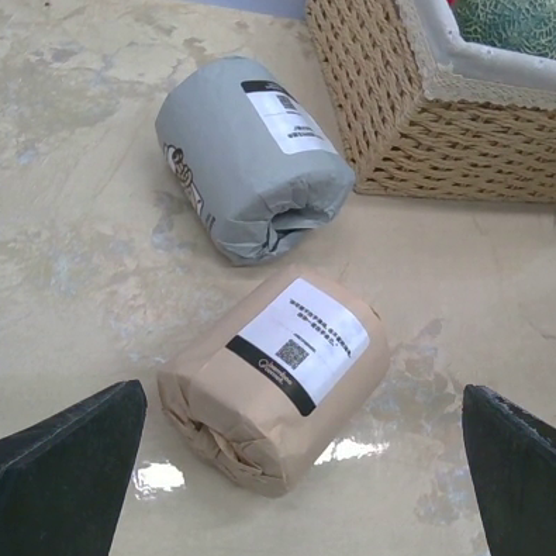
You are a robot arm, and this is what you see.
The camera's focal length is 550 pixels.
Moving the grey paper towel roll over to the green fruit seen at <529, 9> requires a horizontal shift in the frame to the right.
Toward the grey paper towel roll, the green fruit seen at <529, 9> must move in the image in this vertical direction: down.
